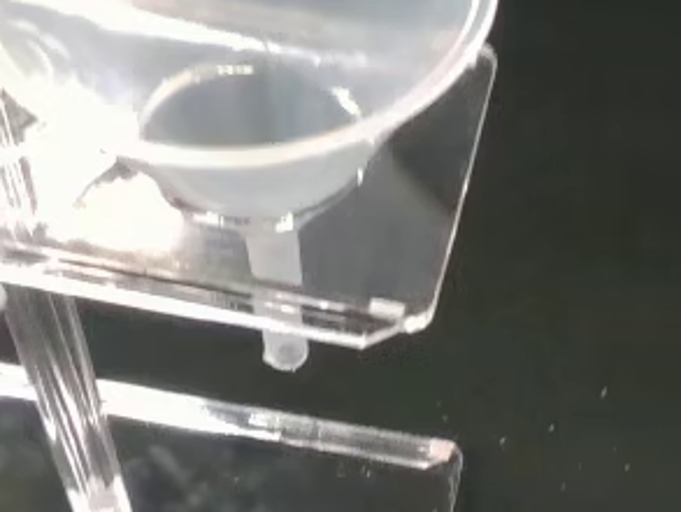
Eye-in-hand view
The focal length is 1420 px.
Tell me the distance between the camera and the spot at pixel (154, 91). Give it in cm. Just the number. -> 27.9
From the camera, how far is the spot at pixel (333, 441)? Give it in cm. Just the number. -> 43.8
Tell me which of the spot at pixel (433, 278) and the spot at pixel (452, 364) is more distant from the lens. -> spot at pixel (452, 364)
Could you estimate how far the spot at pixel (612, 331) is from the camera? Give it in cm. Just the number. -> 46.7
Estimate the distance from the camera to the spot at pixel (168, 454). Give it in cm. Just the number. -> 43.5
Checking: how far is the spot at pixel (375, 294) from my camera right now? Give it in cm. Just the number. -> 25.2
Report the point-to-point distance between the spot at pixel (433, 278) and the spot at pixel (452, 364). Give it in cm. Just the number. -> 21.1
How far is the spot at pixel (375, 294) away from the spot at pixel (154, 91)? Give it in cm. Just the number. -> 6.3
